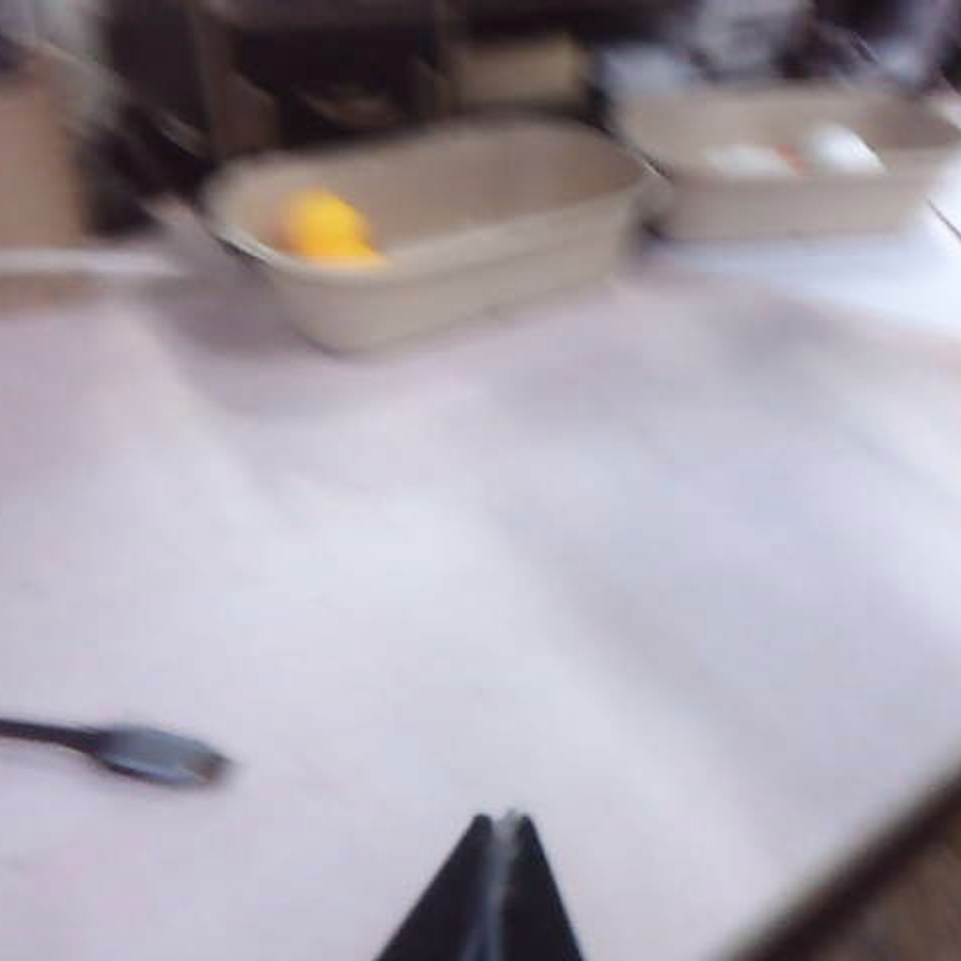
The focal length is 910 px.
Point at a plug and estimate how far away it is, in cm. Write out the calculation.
Position in the image: (139, 753)
Endpoints: (95, 741), (222, 772)
Size in pixels = sqrt((222 - 95)^2 + (772 - 741)^2) = 131 px
Physical size: about 3.1 cm
Distance from the camera = focal length * physical size / size in pixels = 910 * 3.1 / 131 = 21.5 cm
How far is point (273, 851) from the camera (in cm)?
20.9
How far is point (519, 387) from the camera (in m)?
0.359
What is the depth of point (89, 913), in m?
0.196
